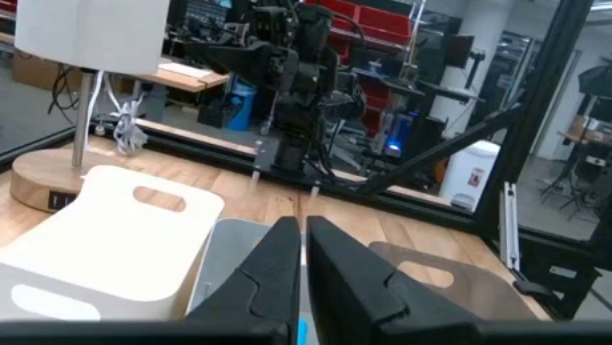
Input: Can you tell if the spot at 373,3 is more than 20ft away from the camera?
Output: No
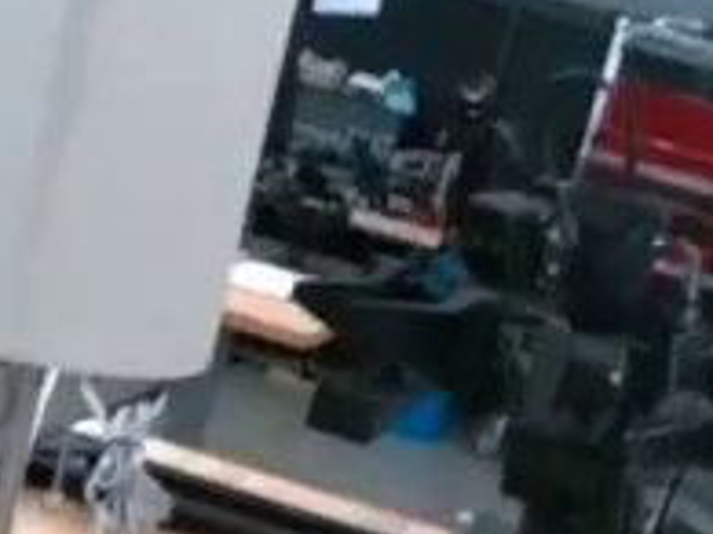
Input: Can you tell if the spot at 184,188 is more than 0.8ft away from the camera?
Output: Yes
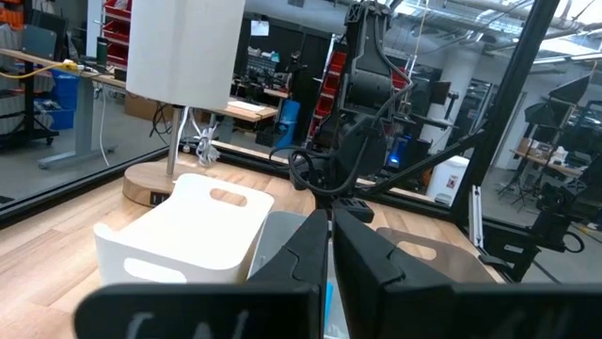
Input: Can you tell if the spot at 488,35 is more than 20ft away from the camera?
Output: No
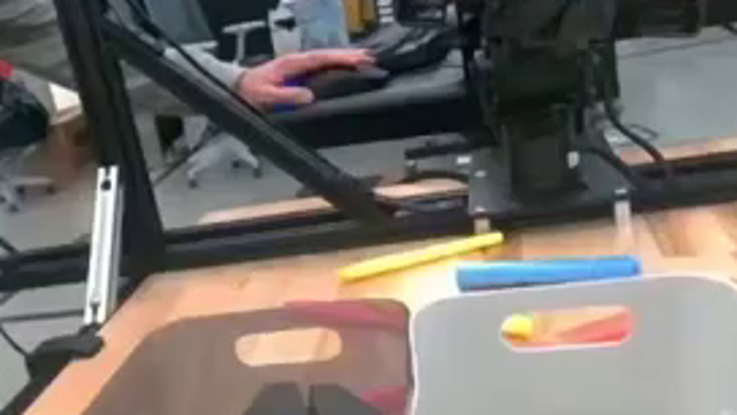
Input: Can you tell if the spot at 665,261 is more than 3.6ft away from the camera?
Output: No
